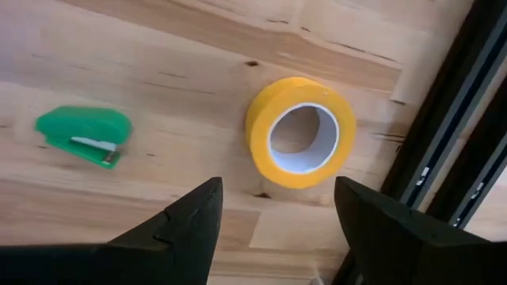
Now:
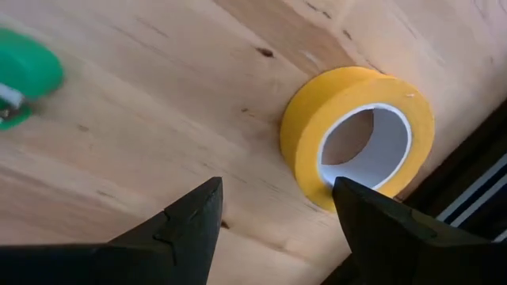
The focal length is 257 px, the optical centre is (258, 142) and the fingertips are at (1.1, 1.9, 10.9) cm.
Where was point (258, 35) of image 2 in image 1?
[244, 54]
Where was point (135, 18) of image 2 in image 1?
[160, 72]
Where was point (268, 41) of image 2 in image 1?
[251, 55]
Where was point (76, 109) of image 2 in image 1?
[144, 144]
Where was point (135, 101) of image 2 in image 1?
[176, 126]
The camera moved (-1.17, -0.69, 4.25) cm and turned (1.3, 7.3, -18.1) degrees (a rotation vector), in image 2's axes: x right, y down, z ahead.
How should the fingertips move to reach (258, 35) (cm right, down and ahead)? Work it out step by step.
Same point in image 1: (244, 54)
Lens distortion: small
Corrected for the turn = (244, 54) rotated by (-1.3, -7.3, 18.1) degrees = (239, 55)
Parallax in y = 55 - 35 = 20 px
Pixels from centre = 55 - 142 = -87 px
Depth = (focal length × move down - pixels from centre × move ahead) / parallax = (257 × (-0.69) - (-87) × 4.25) / 20 = (-177.33 - (-369.75)) / 20 = 192.42 / 20 = 9.6 cm
Right of the camera = (x - centre x) × depth / focal length = (258 - 258) × 9.6 / 257 = 0.0 cm
Down from the camera = (y - centre y) × depth / focal length = (35 - 142) × 9.6 / 257 = -4.0 cm
Offset = (right, down, depth) - fingertips = (0.0, -4.0, 9.6) - (1.1, 1.9, 10.9) = (-1.1, -5.9, -1.3) cm
Between the fingers? no
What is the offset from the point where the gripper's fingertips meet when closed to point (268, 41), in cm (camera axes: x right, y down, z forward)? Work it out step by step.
Same point in image 1: (251, 55)
Lens distortion: small
Corrected for the turn = (251, 55) rotated by (-1.3, -7.3, 18.1) degrees = (245, 58)
Parallax in x = 245 - 268 = -23 px
Pixels from centre = 245 - 258 = -13 px
Depth = (focal length × move right - pixels from centre × move ahead) / parallax = (257 × (-1.17) - (-13) × 4.25) / (-23) = (-300.69 - (-55.25)) / (-23) = -245.44 / (-23) = 10.7 cm
Right of the camera = (x - centre x) × depth / focal length = (268 - 258) × 10.7 / 257 = 0.4 cm
Down from the camera = (y - centre y) × depth / focal length = (41 - 142) × 10.7 / 257 = -4.2 cm
Offset = (right, down, depth) - fingertips = (0.4, -4.2, 10.7) - (1.1, 1.9, 10.9) = (-0.7, -6.1, -0.2) cm
Between the fingers? no
